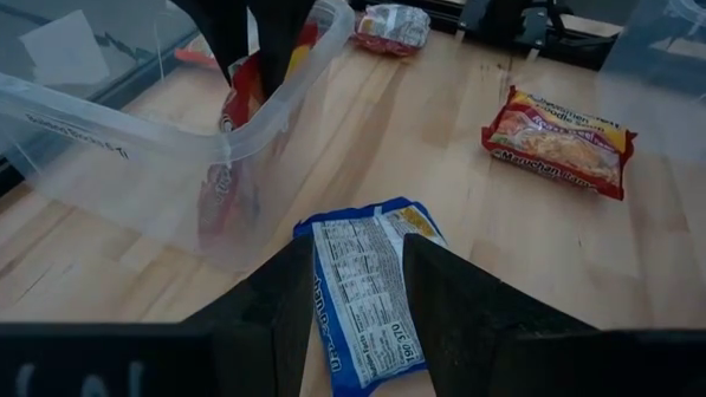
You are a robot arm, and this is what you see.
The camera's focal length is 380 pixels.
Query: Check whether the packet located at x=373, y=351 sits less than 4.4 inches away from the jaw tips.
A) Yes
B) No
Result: B) No
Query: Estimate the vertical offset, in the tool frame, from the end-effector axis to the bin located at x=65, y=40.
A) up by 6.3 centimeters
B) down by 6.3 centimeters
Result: A) up by 6.3 centimeters
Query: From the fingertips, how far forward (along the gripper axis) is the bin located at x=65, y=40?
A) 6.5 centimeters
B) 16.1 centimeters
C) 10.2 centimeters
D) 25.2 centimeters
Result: D) 25.2 centimeters
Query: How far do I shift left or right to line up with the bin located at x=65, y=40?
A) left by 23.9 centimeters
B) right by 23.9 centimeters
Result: A) left by 23.9 centimeters
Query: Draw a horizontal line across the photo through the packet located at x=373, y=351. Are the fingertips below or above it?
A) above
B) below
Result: A) above
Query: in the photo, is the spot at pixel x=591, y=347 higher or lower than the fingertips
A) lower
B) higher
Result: A) lower
